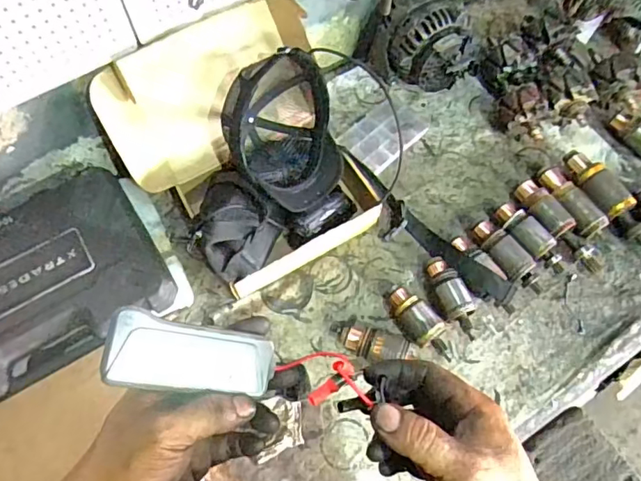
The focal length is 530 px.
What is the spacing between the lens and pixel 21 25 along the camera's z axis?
2.025ft

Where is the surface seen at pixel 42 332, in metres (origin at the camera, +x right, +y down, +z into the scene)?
(-0.390, 0.129, 0.741)

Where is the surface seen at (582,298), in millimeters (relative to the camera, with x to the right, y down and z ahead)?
(425, 94, 846)

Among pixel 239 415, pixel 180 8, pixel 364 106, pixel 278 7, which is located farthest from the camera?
pixel 364 106

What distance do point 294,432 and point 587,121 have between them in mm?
791

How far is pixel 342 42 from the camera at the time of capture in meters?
1.03

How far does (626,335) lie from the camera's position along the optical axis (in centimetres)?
81.4

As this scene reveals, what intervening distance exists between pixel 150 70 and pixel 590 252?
743 millimetres

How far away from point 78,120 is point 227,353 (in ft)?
1.99

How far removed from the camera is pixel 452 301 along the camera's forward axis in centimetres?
79.3

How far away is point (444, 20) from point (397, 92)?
162 millimetres

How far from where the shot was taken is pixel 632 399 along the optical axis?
4.332 ft

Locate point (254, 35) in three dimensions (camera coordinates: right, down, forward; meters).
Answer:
(-0.105, -0.326, 0.841)

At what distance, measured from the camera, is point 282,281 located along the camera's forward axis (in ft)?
2.76

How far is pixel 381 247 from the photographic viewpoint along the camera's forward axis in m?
0.87

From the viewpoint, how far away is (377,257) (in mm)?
865

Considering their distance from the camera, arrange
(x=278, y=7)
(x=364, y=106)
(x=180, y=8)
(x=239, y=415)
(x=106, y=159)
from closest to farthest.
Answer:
(x=239, y=415) → (x=180, y=8) → (x=278, y=7) → (x=106, y=159) → (x=364, y=106)

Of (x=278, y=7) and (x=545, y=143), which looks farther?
(x=545, y=143)

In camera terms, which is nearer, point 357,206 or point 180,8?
point 180,8

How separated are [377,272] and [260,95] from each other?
34.5 cm

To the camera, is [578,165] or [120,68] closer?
[120,68]

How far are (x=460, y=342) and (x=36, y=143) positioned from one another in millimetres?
716

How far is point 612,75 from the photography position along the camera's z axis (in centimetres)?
95.3
